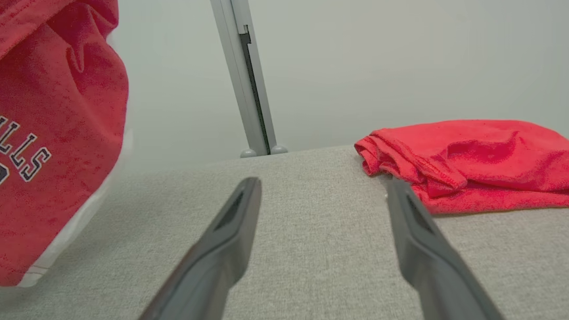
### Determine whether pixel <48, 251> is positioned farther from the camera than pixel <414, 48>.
no

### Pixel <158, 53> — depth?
65.1 cm

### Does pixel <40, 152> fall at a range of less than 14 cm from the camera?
no

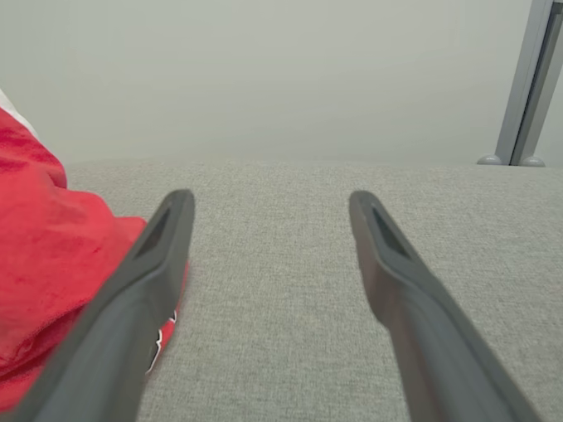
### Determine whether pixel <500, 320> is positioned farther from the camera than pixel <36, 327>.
yes

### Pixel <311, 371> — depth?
20.9 cm

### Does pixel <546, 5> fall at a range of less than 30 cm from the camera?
no

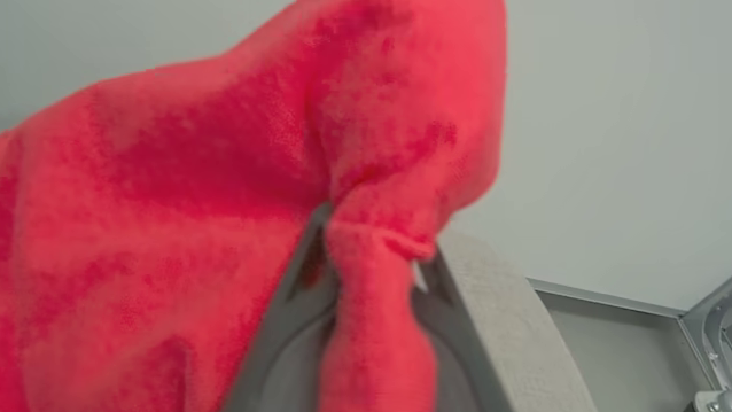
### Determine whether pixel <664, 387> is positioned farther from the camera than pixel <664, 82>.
yes

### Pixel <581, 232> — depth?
69.2 cm

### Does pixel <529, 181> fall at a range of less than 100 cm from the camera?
yes

